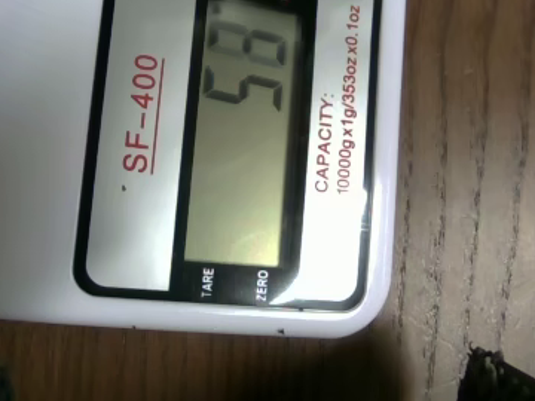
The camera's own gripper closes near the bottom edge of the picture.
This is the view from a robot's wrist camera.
- On which side, left or right, of the fingers is the white scale seen at [78, 126]? Tell me briefly.
- Left for the white scale seen at [78, 126].
- how much to move the arm left or right and up or down so it lines up with the grey LCD display seen at [253, 33]
Tell me briefly.
- 0.1 inches right and 2.4 inches up.
- Tool tip moves 1.7 inches along its heading. Still short of the white scale seen at [78, 126] afterwards?
- No.
- How far to go forward till I'm level with the grey LCD display seen at [253, 33]? Tell me briefly.
- Around 1.3 inches forward.
- Teleop question: on the wrist feed, do I drive up or down to aim at the white scale seen at [78, 126]? Answer in a sentence.
- Go up to aim at the white scale seen at [78, 126].
